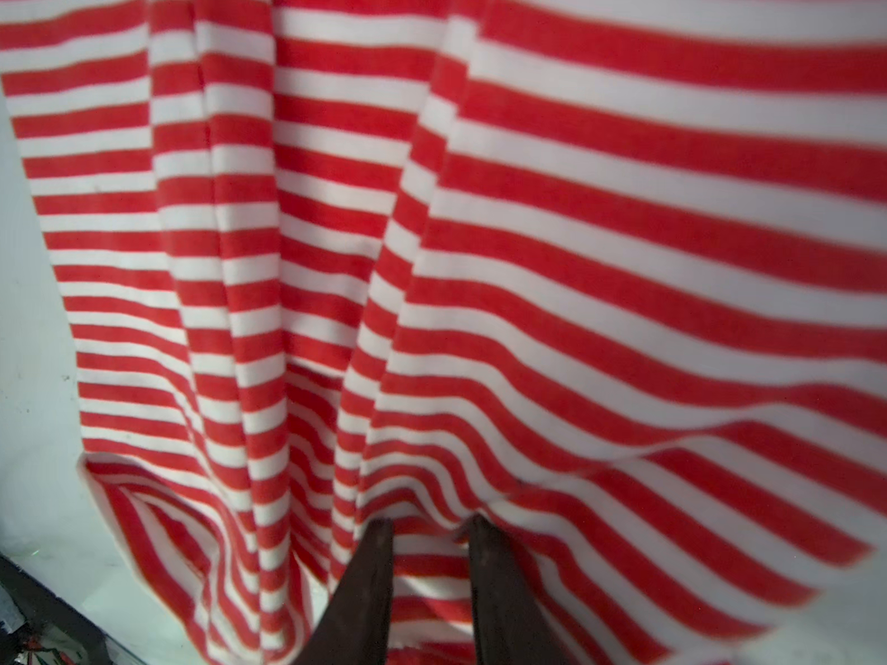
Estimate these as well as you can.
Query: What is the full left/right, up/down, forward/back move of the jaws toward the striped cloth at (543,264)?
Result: right: 1.9cm, up: 6.8cm, back: 0.1cm
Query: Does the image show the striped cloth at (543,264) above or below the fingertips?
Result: above
